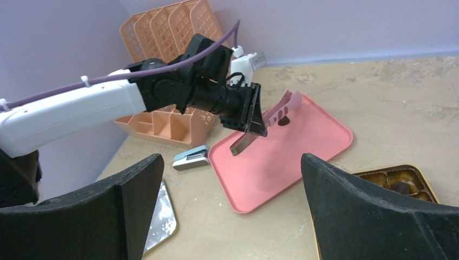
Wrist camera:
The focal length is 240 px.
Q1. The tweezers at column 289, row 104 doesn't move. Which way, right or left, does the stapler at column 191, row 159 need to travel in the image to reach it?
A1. Right

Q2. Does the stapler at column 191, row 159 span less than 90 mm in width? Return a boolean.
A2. True

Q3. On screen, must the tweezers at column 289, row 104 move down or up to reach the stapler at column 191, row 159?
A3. Down

